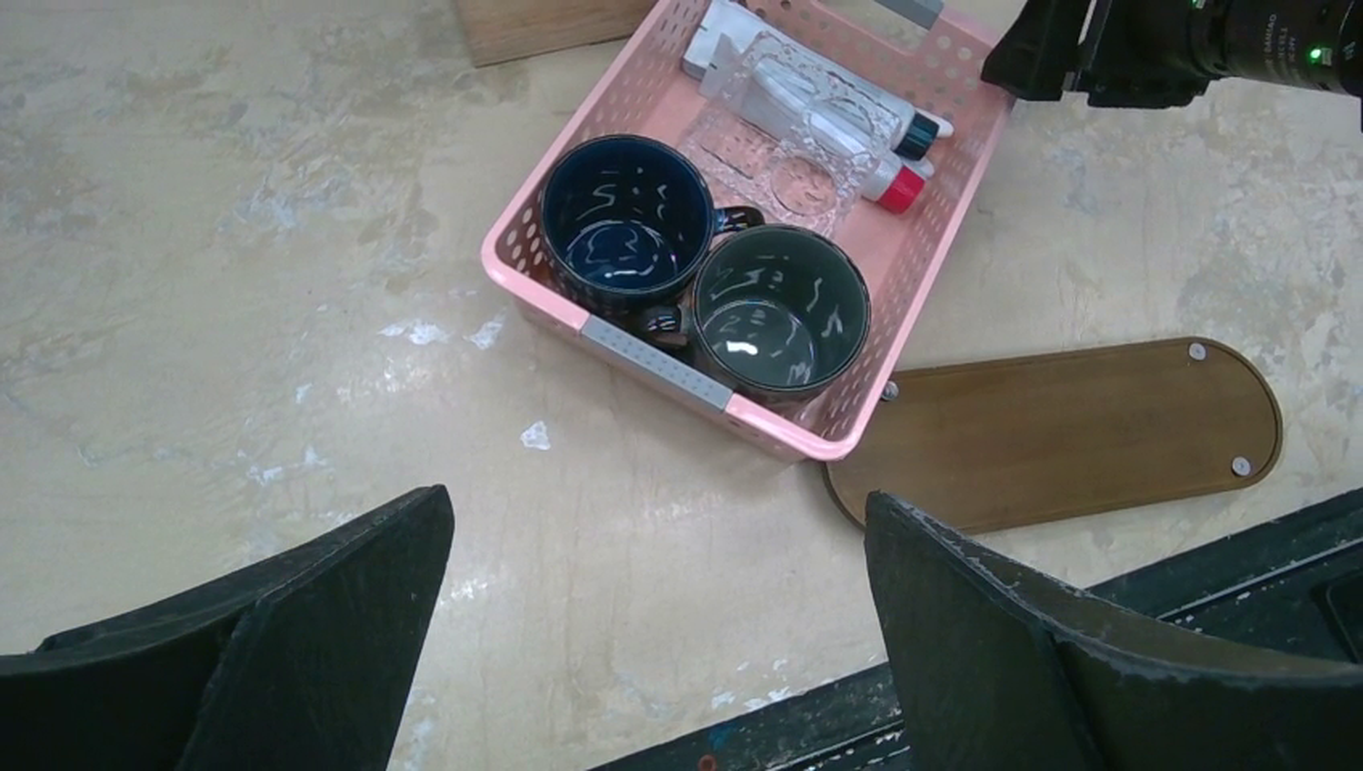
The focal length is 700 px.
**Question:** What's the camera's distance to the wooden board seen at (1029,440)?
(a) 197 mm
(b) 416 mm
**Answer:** b

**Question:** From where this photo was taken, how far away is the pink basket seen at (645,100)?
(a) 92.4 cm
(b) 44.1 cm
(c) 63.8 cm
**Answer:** b

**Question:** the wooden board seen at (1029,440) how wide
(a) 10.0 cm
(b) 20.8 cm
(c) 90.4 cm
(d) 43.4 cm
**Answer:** a

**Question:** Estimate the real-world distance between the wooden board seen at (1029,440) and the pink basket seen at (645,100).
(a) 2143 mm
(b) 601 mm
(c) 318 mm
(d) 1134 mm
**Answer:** c

